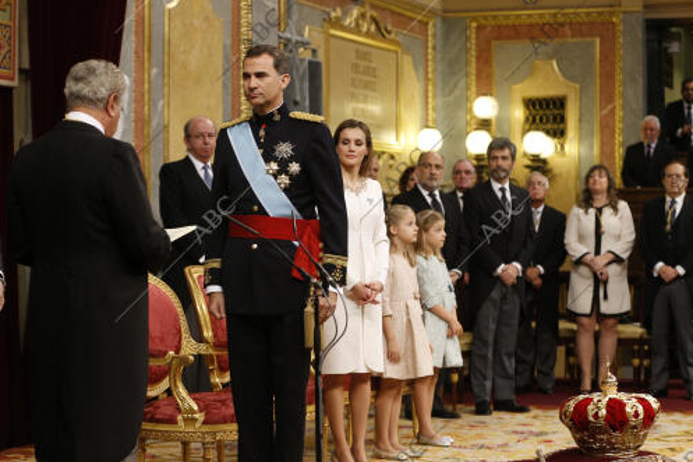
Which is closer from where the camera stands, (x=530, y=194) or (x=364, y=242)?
(x=364, y=242)

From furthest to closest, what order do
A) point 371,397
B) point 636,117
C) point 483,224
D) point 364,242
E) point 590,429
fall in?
1. point 636,117
2. point 483,224
3. point 371,397
4. point 364,242
5. point 590,429

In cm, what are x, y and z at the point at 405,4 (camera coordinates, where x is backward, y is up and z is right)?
(-1175, 227, 59)

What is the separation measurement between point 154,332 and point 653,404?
80.1 inches

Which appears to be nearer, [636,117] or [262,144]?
[262,144]

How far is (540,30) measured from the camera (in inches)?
493

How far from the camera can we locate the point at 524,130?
495 inches

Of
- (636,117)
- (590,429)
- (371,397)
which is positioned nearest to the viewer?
(590,429)

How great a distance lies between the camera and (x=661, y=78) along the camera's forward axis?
13.0m

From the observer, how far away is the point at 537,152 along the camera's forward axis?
1197 centimetres

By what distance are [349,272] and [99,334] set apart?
203cm

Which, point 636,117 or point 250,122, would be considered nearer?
point 250,122

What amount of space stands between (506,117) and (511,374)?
5694 millimetres

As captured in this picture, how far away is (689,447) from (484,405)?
58.2 inches

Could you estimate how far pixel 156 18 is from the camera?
262 inches

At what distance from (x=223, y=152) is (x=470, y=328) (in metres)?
3.71

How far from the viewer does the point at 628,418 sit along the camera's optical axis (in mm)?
3883

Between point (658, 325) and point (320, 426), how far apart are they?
4787 millimetres

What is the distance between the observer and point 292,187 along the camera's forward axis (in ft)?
13.6

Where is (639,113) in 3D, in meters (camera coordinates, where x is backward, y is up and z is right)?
(-12.26, 1.22, 3.06)

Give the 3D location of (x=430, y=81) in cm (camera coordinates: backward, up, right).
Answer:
(-1232, 157, 88)

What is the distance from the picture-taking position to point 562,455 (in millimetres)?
3911

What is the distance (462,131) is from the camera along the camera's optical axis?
41.6 ft
